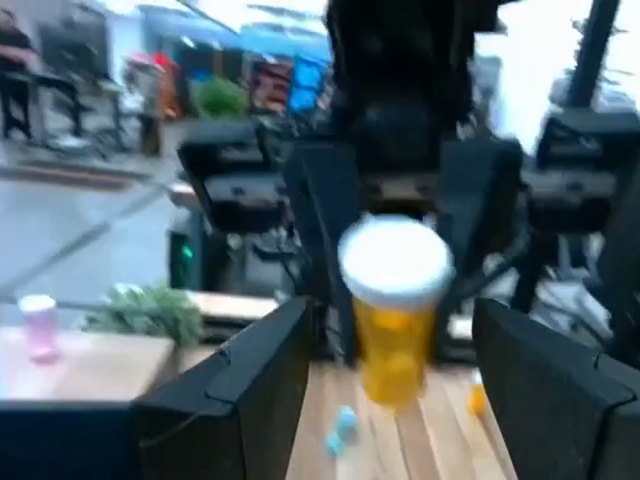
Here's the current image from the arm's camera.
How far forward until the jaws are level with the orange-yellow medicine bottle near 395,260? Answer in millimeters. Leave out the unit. 5
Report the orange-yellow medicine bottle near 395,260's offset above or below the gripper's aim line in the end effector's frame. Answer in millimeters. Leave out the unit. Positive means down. -14
